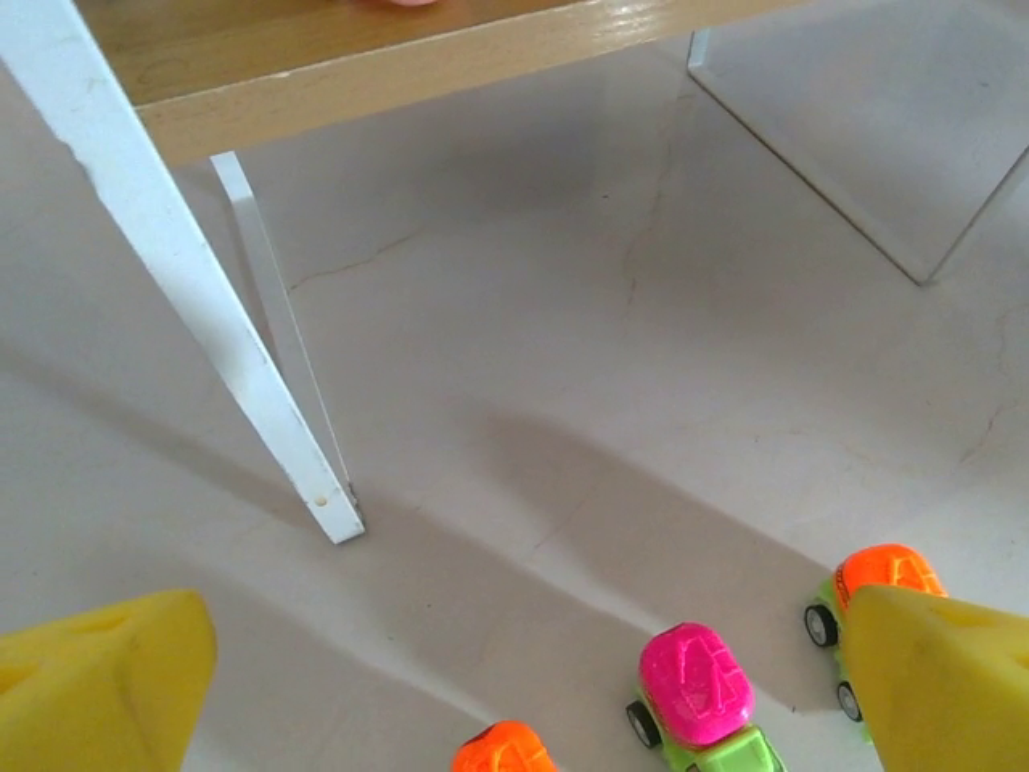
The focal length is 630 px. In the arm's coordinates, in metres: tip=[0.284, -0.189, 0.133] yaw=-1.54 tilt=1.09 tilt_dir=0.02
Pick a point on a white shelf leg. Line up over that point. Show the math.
White shelf leg: at (211, 307)
Going straight down, the gripper lands at: (519, 719)
Gap right in the image ≈ -0.062 m
Gap up in the image ≈ 0.061 m
Image right, in the arm's axes = (cos(yaw), sin(yaw)) = (cos(-1.54), sin(-1.54)) = (0.031, -1.000)
Image up, in the arm's axes = (-sin(yaw), cos(yaw)) = (1.000, 0.031)
Move = gap right * image right + gap up * image up = -0.062 * (0.031, -1.000) + 0.061 * (1.000, 0.031) = (0.059, 0.064) m
Target = tip + move = (0.284, -0.189) + (0.059, 0.064) = (0.343, -0.125) m
Distance to move = sqrt(0.059^2 + 0.064^2) = 0.087 m
Lined up to begin with (within 0.02 m)? 0.087 >= 0.02, so no
